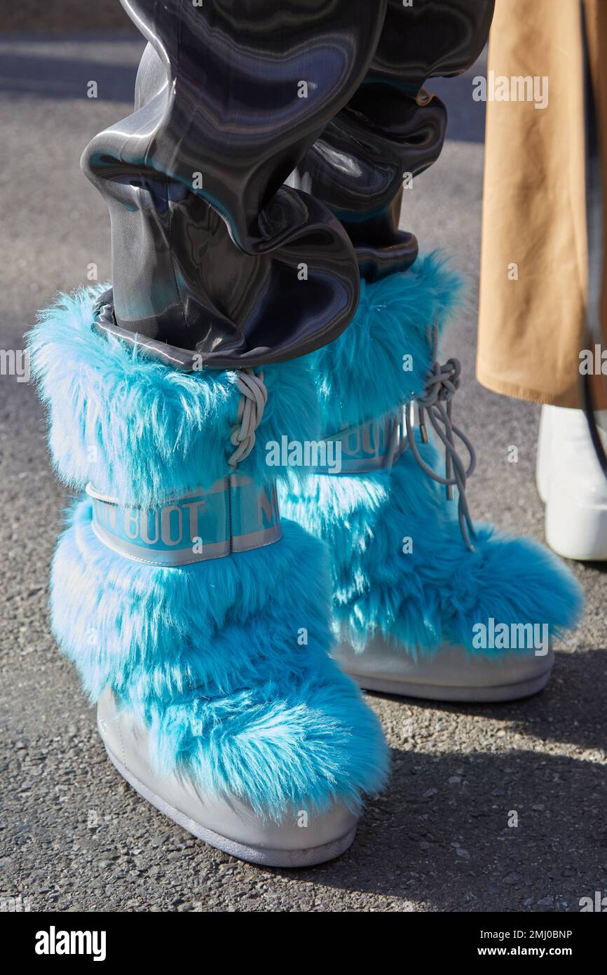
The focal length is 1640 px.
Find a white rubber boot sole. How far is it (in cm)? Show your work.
Location: (222, 812)
Endpoints: (99, 734), (333, 859)
Span in pixels = √((333 − 99)² + (859 − 734)²) = 265 px
Actual span ≈ 17.6 cm
Depth = focal length × actual span ÷ span in pixels = 1640 × 17.6 ÷ 265 = 108.9 cm
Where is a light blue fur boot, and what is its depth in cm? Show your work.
Location: (201, 595)
Endpoints: (84, 290), (294, 864)
Span in pixels = √((294 − 84)² + (864 − 290)²) = 611 px
Actual span ≈ 40.8 cm
Depth = focal length × actual span ÷ span in pixels = 1640 × 40.8 ÷ 611 = 109.5 cm
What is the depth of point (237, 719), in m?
1.094
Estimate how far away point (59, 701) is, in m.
1.267
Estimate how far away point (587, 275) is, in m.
1.390
